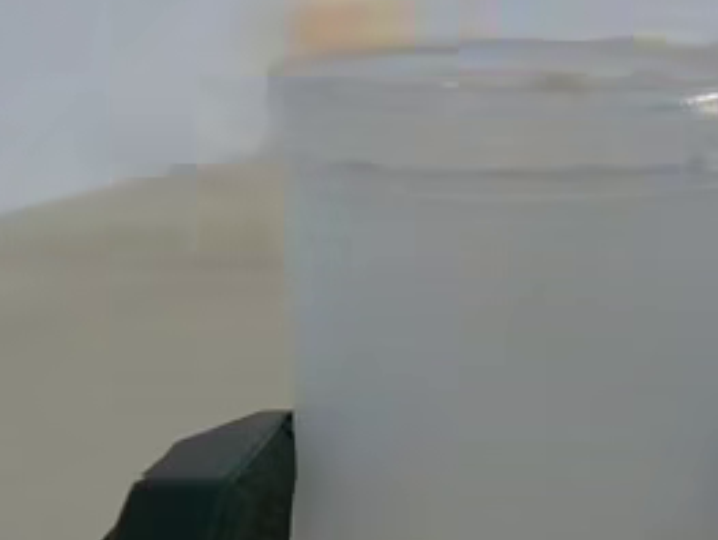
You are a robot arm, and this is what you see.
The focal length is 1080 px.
The range from the camera to the spot at 561,317 is 8.5 cm.
The range from the camera to the spot at 424,443 is 8.9 cm.
The range from the camera to the spot at 479,265 is 8.4 cm.
